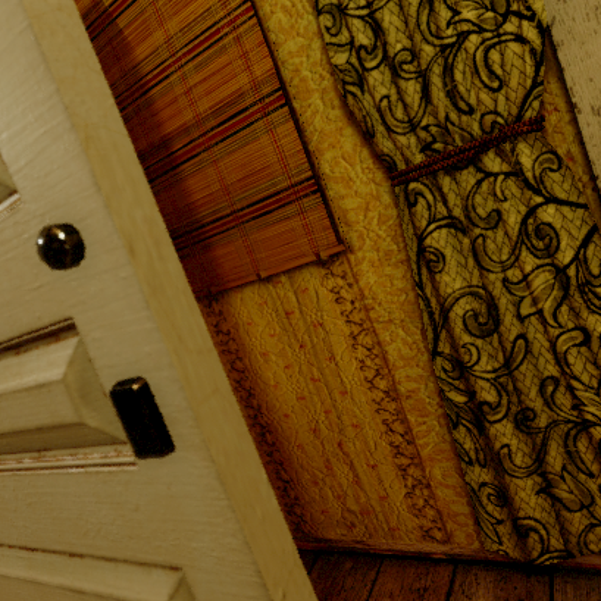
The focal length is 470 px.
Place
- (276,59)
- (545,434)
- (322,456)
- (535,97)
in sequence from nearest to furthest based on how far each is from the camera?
(535,97) → (545,434) → (276,59) → (322,456)

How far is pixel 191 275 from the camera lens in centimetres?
156

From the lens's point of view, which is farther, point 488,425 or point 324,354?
point 324,354

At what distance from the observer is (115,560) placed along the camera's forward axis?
755 mm

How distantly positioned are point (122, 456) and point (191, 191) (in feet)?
3.26

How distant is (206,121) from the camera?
1.35 meters

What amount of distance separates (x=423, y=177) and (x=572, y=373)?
1.74 feet

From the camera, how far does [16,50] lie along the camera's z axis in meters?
0.48

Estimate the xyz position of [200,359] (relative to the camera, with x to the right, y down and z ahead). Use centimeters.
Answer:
(-12, 7, 56)

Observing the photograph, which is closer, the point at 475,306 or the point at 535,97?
the point at 535,97

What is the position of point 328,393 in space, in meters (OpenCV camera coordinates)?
(0.08, 0.29, 1.51)

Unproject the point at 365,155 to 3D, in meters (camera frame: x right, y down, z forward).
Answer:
(0.16, -0.38, 1.22)

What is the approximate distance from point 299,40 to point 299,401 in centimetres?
108

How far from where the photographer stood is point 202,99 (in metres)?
1.33

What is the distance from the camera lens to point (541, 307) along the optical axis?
40.9 inches

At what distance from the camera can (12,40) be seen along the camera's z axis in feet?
1.56

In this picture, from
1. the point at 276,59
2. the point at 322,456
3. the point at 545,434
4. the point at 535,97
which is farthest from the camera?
the point at 322,456

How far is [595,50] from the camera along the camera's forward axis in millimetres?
945

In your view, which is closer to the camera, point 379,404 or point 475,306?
point 475,306

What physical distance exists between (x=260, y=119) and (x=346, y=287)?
1.73 ft

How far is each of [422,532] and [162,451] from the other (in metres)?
1.23

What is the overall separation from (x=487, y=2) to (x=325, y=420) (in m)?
1.19

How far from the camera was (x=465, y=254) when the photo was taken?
109cm
